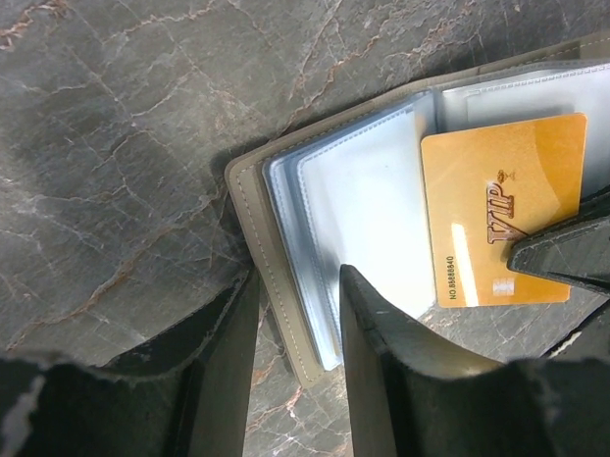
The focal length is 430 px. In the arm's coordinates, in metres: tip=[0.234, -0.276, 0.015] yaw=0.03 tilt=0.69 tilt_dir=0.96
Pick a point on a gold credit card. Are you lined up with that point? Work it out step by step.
Gold credit card: pixel (501, 170)
Spot straight below the gripper: (295, 274)
Gap right in the image ≈ 0.076 m
Gap up in the image ≈ 0.033 m
Image right, in the arm's axes = (cos(yaw), sin(yaw)) = (cos(0.03), sin(0.03)) = (1.000, 0.030)
Image up, in the arm's axes = (-sin(yaw), cos(yaw)) = (-0.030, 1.000)
Move = gap right * image right + gap up * image up = 0.076 * (1.000, 0.030) + 0.033 * (-0.030, 1.000) = (0.075, 0.035) m
Target = tip + move = (0.234, -0.276) + (0.075, 0.035) = (0.309, -0.241) m
Length of the move = sqrt(0.075^2 + 0.035^2) = 0.083 m
Lined up (within 0.02 m)? 0.083 >= 0.02, so no
